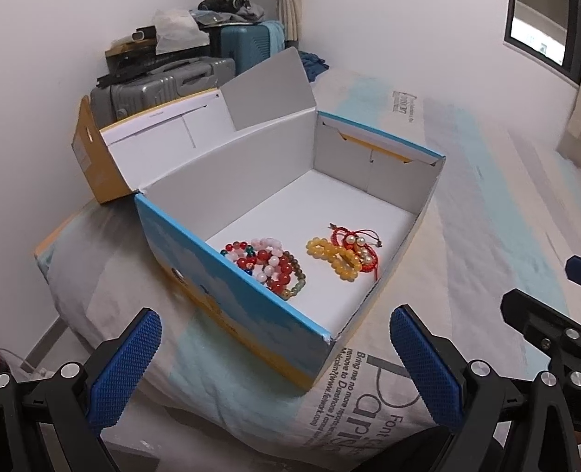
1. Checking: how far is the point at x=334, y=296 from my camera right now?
32.6 centimetres from the camera.
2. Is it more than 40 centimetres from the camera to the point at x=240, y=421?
nope
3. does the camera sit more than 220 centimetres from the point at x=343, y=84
nope
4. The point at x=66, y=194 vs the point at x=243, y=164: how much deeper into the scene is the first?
31.7 centimetres behind.
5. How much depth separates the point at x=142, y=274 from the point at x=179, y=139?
The gap is 18.9 centimetres.
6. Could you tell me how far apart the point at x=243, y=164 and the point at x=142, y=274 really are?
Just about 19.8 centimetres.
